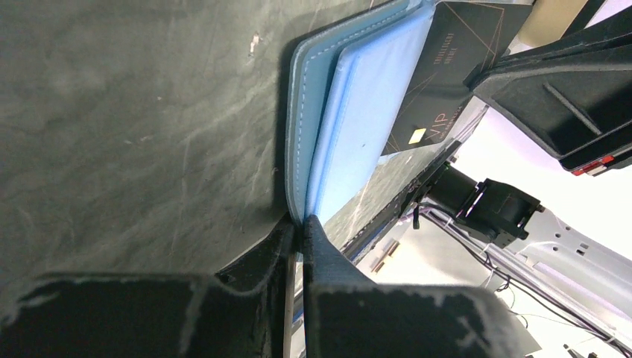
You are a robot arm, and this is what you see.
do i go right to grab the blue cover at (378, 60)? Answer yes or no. Yes.
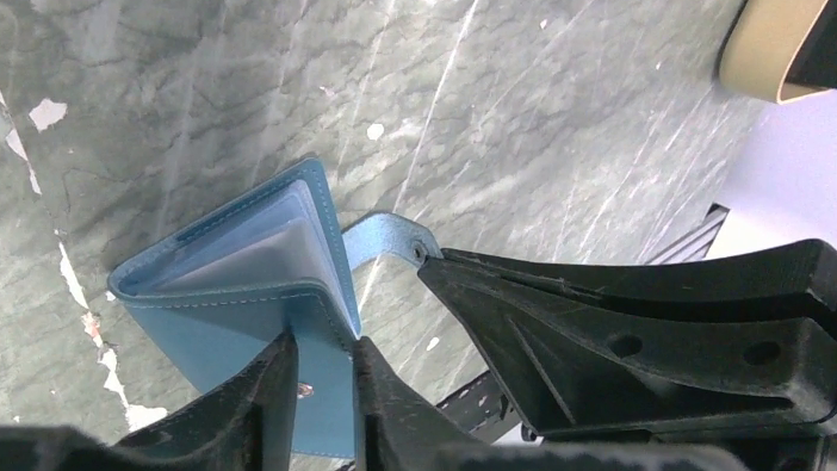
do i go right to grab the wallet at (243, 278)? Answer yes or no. No.
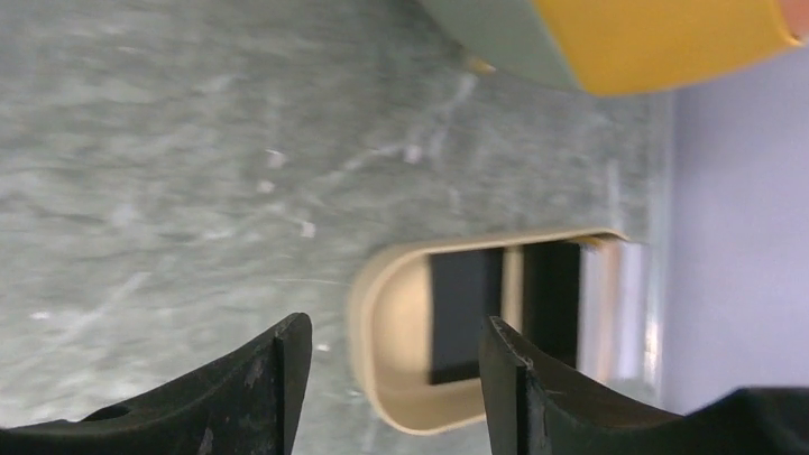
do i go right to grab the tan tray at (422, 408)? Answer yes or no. Yes.
